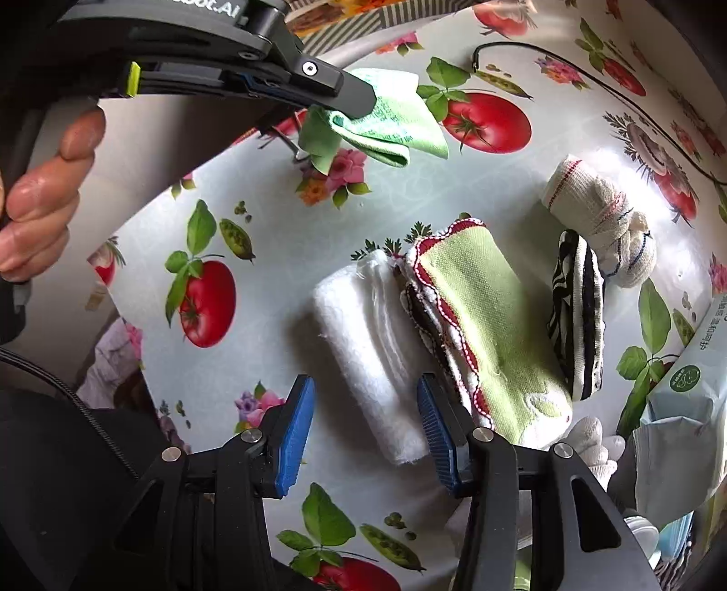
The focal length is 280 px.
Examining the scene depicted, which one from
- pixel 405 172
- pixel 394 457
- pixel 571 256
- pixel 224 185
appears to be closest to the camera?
pixel 571 256

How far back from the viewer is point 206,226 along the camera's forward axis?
0.677 ft

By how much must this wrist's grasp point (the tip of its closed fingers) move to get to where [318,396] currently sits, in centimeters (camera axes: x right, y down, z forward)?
(-2.7, 1.5, 2.9)

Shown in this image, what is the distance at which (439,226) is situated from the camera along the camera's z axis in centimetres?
15.4

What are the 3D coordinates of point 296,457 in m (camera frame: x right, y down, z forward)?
(-0.022, 0.049, 0.081)

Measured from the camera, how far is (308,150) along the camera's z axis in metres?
0.120

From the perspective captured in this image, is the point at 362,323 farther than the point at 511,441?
Yes

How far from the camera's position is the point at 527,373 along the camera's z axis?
102 millimetres

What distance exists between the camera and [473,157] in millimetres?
154

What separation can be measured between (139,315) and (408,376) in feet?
0.851

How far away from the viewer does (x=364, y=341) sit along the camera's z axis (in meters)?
0.131

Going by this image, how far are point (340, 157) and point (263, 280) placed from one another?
0.103m

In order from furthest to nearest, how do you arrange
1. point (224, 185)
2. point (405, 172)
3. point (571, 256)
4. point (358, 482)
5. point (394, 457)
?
point (224, 185) → point (405, 172) → point (358, 482) → point (394, 457) → point (571, 256)

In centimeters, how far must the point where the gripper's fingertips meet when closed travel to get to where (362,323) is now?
3.0

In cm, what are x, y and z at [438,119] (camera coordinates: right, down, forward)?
(5.5, -13.8, 16.4)

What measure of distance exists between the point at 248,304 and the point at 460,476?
16.5cm

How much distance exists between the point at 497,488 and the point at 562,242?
0.098 metres

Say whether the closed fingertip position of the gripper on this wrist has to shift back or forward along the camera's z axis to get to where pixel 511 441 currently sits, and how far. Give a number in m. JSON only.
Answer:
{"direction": "back", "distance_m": 0.034}

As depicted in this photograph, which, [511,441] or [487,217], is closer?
[511,441]

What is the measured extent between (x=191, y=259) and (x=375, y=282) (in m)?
0.172

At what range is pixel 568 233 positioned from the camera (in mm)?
91

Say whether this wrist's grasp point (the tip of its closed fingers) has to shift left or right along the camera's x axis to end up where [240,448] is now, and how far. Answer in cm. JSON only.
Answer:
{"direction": "left", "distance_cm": 3.6}

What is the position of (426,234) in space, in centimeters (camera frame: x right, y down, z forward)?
(3.7, -4.3, 15.5)

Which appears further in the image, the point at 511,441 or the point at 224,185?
the point at 224,185

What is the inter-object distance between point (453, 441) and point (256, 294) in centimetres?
15.4

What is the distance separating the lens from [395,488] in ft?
0.450

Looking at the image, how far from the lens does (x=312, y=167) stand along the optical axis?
18.6 centimetres
